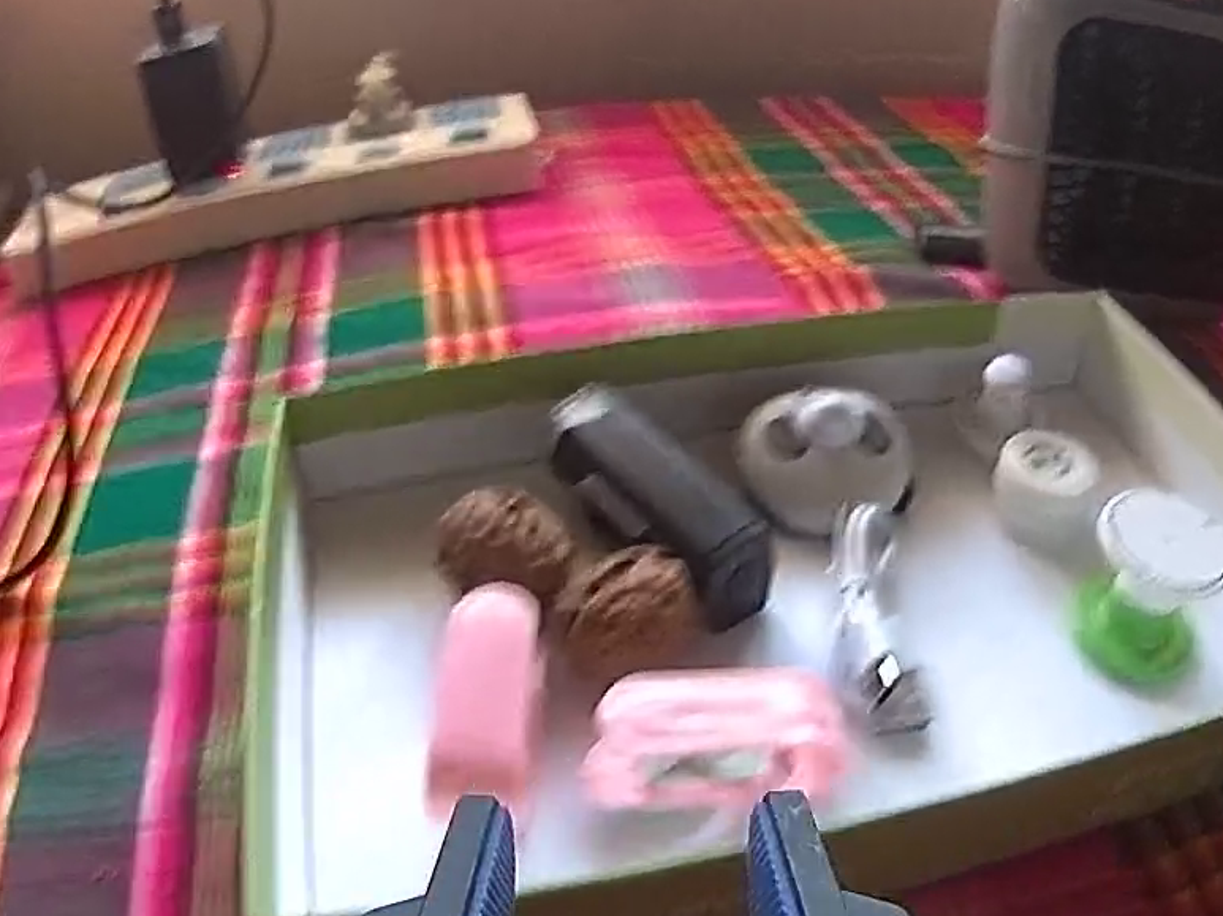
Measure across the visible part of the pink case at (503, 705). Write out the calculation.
Actual size ≈ 2.1 cm
Opposite edges: (432, 699), (542, 709)
Size in the image = √((542 − 432)² + (709 − 699)²) = 110 px
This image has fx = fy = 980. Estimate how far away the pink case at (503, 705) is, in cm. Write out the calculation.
Depth = focal length × actual size / size in the image = 980 × 2.1 / 110 = 18.7 cm
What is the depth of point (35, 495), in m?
0.266
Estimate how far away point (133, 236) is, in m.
0.373
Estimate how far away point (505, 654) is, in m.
0.186
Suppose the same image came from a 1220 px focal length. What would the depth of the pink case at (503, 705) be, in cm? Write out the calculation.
Depth = focal length × actual size / size in the image = 1220 × 2.1 / 110 = 23.3 cm
